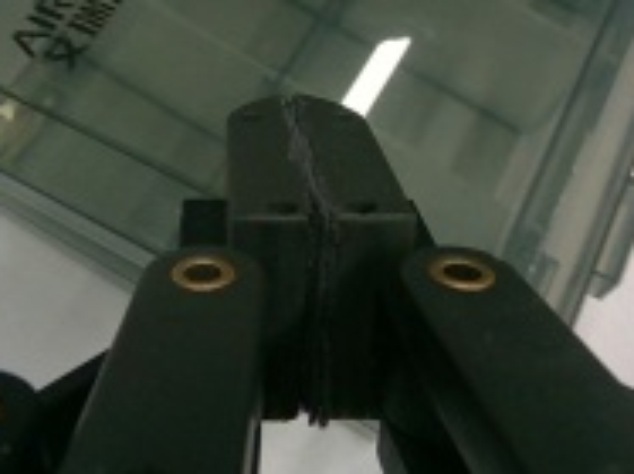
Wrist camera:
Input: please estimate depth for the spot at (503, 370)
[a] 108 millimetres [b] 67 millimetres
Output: [b]
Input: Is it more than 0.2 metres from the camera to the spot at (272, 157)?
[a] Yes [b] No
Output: [b]
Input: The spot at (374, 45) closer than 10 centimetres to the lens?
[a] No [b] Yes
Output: [a]
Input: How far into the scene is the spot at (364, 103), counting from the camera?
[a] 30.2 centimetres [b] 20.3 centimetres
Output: [b]
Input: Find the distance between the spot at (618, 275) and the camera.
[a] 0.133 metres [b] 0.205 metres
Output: [b]
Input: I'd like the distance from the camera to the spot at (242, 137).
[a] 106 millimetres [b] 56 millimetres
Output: [a]
